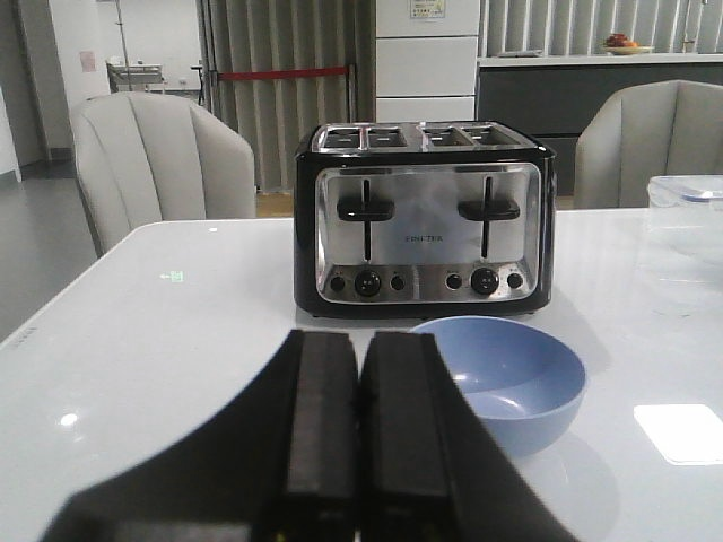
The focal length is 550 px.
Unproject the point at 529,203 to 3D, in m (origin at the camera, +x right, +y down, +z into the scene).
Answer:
(0.158, -0.040, 0.527)

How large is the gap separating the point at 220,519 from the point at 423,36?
11.312 ft

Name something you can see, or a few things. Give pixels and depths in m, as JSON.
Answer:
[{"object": "blue bowl", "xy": [515, 378], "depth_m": 0.439}, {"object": "toaster", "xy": [425, 220], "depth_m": 0.535}]

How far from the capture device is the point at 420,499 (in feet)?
0.230

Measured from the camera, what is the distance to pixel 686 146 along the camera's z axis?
5.301 ft

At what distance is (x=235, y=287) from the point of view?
0.667 meters

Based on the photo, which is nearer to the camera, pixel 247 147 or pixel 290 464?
pixel 290 464

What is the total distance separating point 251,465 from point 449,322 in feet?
1.277

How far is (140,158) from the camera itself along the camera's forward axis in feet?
5.108

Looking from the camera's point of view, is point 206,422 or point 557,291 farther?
point 557,291

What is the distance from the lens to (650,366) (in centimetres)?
48.8

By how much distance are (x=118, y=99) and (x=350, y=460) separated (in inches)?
63.61

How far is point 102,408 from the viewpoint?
446 millimetres

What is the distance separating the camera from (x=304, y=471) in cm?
7.4

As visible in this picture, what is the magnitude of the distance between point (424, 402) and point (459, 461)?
0.014 meters

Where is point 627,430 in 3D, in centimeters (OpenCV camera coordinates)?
(19.3, 13.5, 40.7)

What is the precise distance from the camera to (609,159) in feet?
5.440

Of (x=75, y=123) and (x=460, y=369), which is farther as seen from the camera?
(x=75, y=123)
